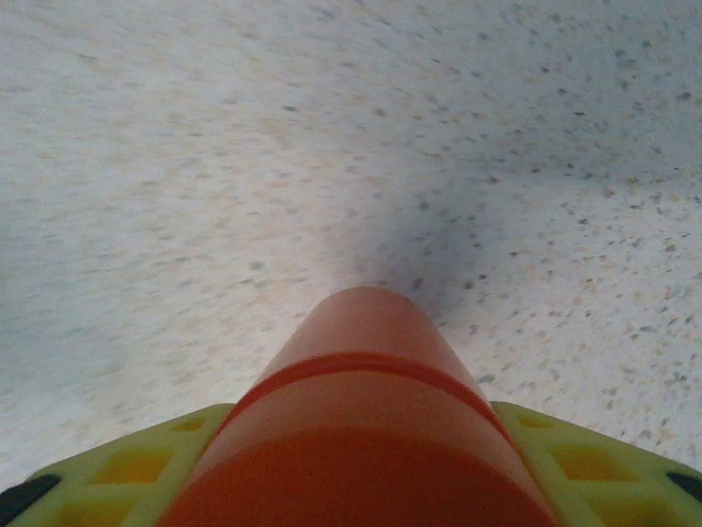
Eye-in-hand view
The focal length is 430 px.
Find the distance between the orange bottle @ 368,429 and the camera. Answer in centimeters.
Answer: 4.7 cm
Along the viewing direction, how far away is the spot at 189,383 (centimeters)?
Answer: 20.7 cm
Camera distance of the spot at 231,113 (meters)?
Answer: 0.192 m
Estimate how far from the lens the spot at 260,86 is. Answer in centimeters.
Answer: 18.7 cm
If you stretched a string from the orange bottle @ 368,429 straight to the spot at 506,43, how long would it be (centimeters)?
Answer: 16.5 cm
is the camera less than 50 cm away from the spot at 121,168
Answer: yes
